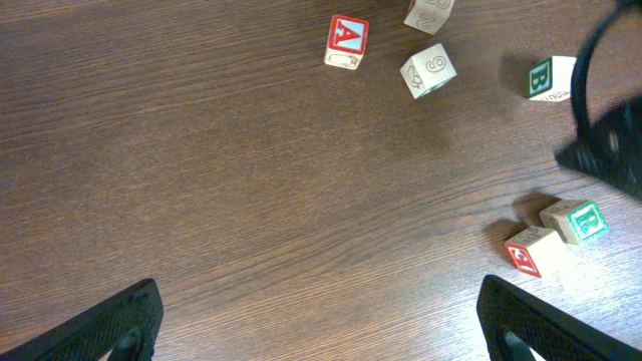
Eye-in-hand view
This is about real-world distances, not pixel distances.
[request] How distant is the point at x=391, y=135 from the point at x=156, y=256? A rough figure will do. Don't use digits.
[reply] two hundred twenty-six millimetres
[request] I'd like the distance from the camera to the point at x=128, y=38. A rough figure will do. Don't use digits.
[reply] two hundred seventy-nine millimetres
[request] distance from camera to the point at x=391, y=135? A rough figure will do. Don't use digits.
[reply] two hundred ninety-three millimetres
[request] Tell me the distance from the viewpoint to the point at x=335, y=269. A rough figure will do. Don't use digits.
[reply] two hundred eighty-one millimetres
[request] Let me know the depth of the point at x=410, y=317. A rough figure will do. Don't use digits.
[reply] two hundred eighty-four millimetres
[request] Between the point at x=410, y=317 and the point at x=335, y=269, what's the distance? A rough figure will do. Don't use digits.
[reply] seventy-nine millimetres
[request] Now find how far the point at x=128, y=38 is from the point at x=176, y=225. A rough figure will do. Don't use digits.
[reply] one hundred sixty-six millimetres
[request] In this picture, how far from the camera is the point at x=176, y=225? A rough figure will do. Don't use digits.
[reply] two hundred seventy-two millimetres
